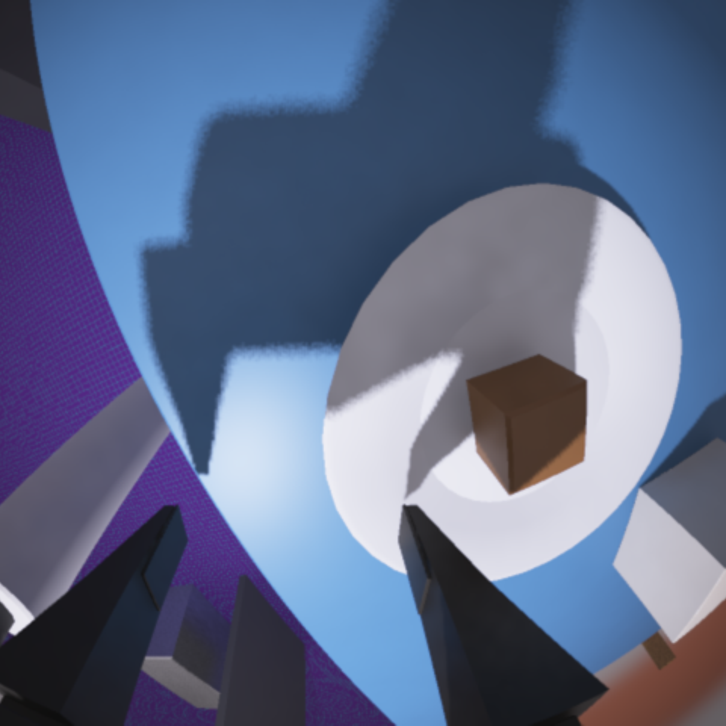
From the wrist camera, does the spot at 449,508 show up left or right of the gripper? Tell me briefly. right
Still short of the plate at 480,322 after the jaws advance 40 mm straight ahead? no
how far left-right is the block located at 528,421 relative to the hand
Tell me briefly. From here, 71 mm right.
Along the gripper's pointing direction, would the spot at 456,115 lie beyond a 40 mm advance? no
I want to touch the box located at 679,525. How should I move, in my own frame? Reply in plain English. 204 mm right, 29 mm down and 13 mm back in the hand's frame.
